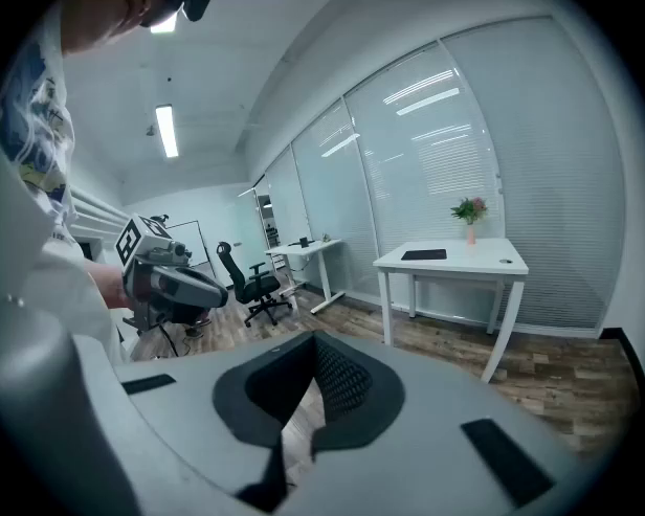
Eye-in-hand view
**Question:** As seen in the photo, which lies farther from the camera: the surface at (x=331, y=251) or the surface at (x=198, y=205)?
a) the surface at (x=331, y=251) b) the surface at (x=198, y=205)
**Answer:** b) the surface at (x=198, y=205)

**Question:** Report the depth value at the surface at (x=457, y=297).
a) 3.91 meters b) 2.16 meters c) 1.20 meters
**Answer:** c) 1.20 meters

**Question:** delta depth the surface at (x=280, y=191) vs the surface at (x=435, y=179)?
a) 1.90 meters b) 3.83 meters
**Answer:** a) 1.90 meters

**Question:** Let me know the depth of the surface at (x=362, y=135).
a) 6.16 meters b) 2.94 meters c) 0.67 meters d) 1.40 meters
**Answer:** d) 1.40 meters

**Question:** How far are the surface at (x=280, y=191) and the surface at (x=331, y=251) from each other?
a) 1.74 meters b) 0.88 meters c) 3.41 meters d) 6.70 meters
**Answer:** a) 1.74 meters

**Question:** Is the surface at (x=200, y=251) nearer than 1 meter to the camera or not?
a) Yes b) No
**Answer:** b) No

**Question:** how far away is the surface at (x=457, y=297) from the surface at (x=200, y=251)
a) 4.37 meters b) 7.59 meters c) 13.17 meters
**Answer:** a) 4.37 meters

